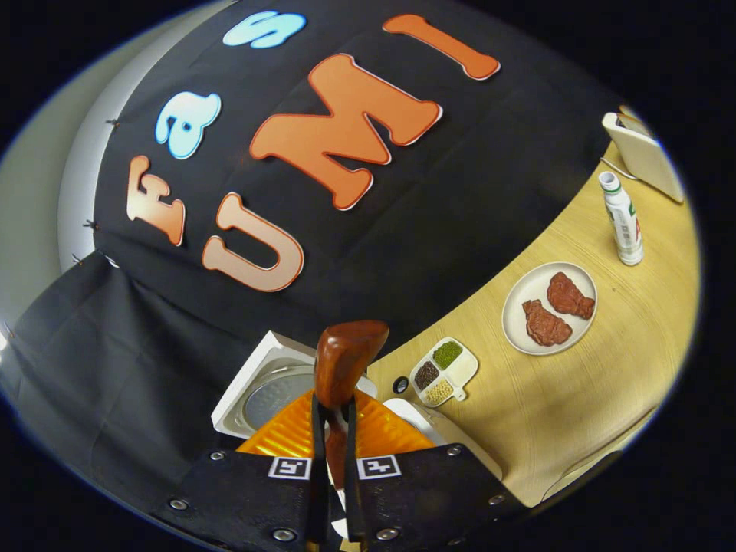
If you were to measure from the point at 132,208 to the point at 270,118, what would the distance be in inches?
23.04

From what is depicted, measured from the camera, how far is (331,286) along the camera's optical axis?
68.4cm

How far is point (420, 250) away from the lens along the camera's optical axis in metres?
0.62

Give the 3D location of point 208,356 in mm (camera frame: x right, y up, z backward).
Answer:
(-532, -314, -658)

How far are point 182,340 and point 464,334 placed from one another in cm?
87.3

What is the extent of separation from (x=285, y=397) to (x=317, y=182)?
0.49 metres

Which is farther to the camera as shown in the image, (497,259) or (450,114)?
(497,259)

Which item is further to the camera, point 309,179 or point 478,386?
point 309,179

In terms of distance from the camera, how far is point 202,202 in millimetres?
511

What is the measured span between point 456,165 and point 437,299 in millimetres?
435

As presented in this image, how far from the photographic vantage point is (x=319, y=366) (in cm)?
10.4

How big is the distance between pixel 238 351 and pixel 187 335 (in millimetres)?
200

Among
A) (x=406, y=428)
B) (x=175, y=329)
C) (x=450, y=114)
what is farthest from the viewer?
(x=175, y=329)

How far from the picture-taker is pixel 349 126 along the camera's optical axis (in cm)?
43.6

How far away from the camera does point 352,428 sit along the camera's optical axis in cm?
9.6

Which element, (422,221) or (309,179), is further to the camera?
(422,221)

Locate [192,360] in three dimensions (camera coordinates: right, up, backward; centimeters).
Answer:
(-56.7, -32.3, -60.4)

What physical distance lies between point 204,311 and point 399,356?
697mm

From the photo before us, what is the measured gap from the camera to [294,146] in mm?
453

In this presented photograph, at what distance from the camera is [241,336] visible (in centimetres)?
79.7

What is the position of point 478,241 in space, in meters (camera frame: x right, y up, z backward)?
(0.303, 0.104, -0.612)

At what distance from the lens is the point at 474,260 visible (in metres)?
0.65

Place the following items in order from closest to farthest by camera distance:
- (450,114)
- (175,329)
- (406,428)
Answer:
(406,428), (450,114), (175,329)
